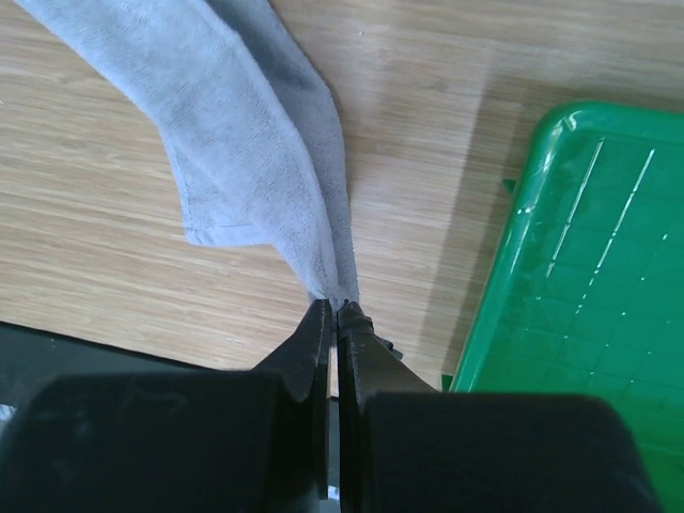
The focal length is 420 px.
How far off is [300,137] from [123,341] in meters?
0.252

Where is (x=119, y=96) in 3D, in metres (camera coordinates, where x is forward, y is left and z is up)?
(0.259, 0.140, 0.100)

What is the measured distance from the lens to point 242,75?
229mm

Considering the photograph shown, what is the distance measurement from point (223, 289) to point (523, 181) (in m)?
0.220

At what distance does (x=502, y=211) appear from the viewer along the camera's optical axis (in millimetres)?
253

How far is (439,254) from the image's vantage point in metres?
0.273

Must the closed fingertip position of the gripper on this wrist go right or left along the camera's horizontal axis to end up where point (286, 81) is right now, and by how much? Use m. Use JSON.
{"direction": "left", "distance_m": 0.029}

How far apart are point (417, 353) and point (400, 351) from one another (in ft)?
0.042

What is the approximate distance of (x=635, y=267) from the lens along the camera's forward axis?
0.253 metres

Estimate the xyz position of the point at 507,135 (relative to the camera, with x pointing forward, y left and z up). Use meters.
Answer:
(0.233, -0.091, 0.068)

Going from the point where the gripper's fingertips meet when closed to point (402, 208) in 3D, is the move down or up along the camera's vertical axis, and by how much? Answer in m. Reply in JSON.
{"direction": "up", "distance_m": 0.047}

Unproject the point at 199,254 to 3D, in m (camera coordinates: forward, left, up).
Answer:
(0.303, 0.105, 0.001)

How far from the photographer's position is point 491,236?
261 millimetres

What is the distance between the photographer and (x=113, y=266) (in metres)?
0.321

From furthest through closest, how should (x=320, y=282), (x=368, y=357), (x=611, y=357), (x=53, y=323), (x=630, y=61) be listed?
1. (x=53, y=323)
2. (x=611, y=357)
3. (x=630, y=61)
4. (x=320, y=282)
5. (x=368, y=357)

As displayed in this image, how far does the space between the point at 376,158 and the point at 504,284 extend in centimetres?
10.4

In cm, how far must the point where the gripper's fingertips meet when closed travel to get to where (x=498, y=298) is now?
10.0

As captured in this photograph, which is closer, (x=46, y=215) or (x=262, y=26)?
(x=262, y=26)

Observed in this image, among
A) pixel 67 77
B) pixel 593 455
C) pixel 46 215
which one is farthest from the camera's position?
pixel 46 215

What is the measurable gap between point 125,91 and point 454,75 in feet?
0.620

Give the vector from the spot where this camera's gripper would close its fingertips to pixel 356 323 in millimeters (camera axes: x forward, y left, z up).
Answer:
(-39, -6, 0)

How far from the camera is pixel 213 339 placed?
1.110 feet

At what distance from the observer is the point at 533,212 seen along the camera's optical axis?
7.43 inches

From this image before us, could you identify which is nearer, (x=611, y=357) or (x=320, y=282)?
(x=320, y=282)

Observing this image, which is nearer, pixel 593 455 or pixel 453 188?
pixel 593 455

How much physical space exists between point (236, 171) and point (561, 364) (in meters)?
0.253

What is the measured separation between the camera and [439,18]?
0.698 ft
